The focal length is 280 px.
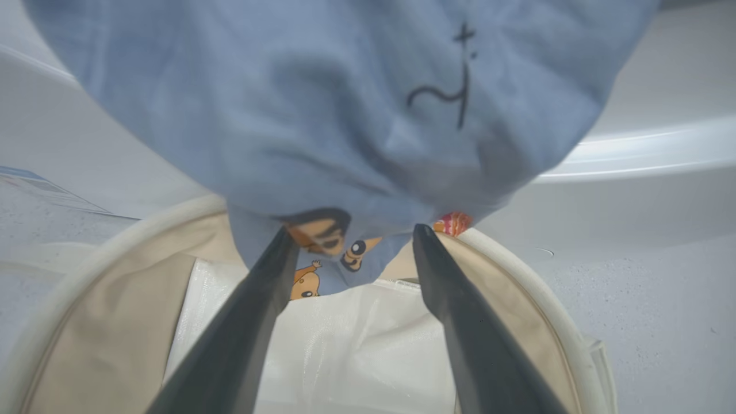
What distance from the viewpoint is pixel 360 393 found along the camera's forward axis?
25.7 centimetres

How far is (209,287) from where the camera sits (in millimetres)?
246

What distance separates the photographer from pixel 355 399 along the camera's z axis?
0.258 m

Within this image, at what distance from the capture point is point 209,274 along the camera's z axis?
246 mm

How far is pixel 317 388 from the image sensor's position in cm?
26.1
